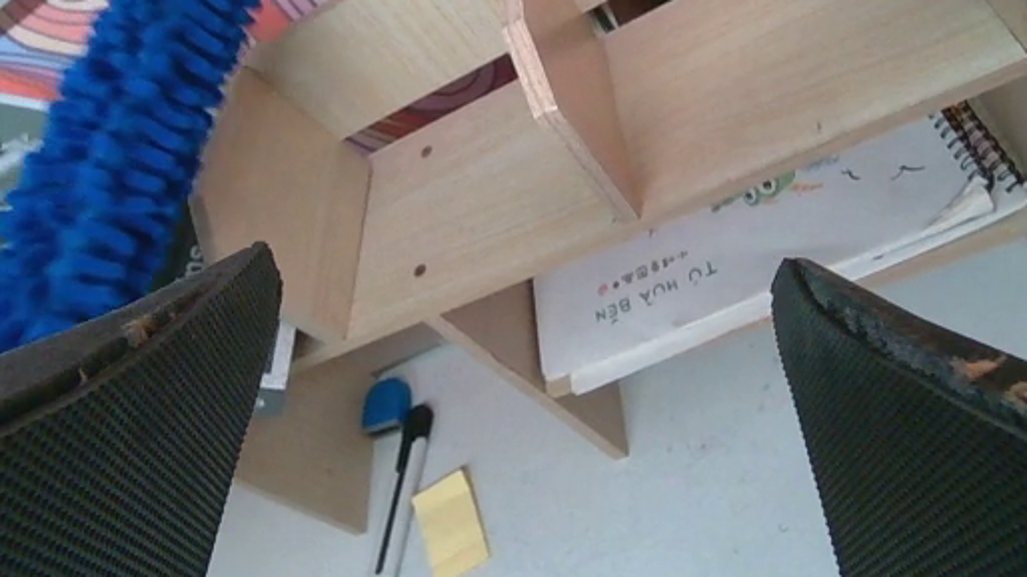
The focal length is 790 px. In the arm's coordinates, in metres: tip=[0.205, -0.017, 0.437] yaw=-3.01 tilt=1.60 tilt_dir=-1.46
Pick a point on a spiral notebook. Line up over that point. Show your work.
Spiral notebook: at (862, 210)
Spot straight below the gripper: (812, 541)
Offset right in the picture ≈ 0.043 m
Offset up in the picture ≈ 0.200 m
Picture right, in the arm's axes = (cos(yaw), sin(yaw)) = (cos(-3.01), sin(-3.01)) = (-0.991, -0.131)
Picture up, in the arm's axes = (-sin(yaw), cos(yaw)) = (0.131, -0.991)
Move = offset right · picture right + offset up · picture up = 0.043 · (-0.991, -0.131) + 0.200 · (0.131, -0.991) = (-0.016, -0.204) m
Target = tip + move = (0.205, -0.017) + (-0.016, -0.204) = (0.189, -0.221) m
Length of the move = √((-0.016)² + (-0.204)²) = 0.205 m
Lined up before moving (within 0.02 m)? 0.205 ≥ 0.02, so no
